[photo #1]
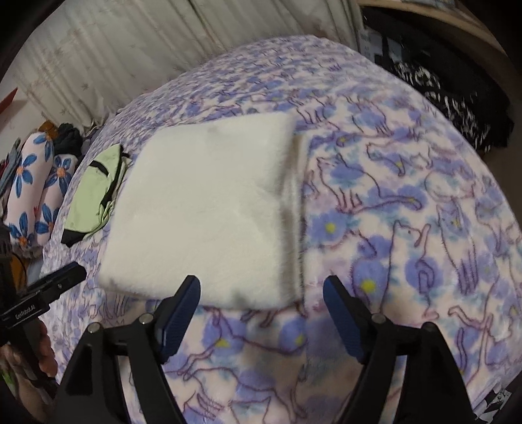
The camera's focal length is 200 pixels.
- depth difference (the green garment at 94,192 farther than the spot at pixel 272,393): 291 mm
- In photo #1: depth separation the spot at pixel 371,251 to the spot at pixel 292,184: 49 mm
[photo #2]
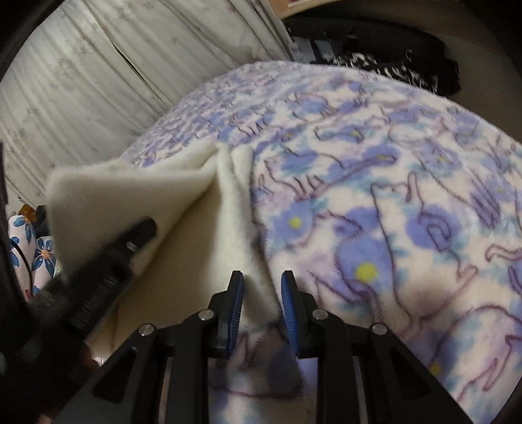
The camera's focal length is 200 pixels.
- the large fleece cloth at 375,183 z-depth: 153 mm
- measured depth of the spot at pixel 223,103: 506 mm
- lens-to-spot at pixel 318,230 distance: 153 mm
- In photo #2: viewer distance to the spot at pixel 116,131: 996 mm
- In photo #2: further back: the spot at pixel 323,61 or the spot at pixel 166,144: the spot at pixel 323,61
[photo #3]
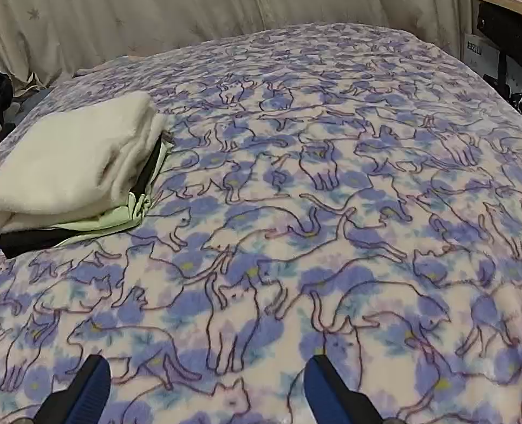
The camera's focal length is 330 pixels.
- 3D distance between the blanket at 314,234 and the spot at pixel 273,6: 1222 mm
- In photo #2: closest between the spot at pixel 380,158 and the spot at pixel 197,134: the spot at pixel 380,158
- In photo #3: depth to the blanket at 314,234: 389 mm
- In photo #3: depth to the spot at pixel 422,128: 537 mm
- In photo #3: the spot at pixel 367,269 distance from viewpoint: 342 mm
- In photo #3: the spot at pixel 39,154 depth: 487 mm
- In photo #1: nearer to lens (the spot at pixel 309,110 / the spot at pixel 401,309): the spot at pixel 401,309
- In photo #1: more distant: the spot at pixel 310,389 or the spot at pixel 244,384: the spot at pixel 244,384
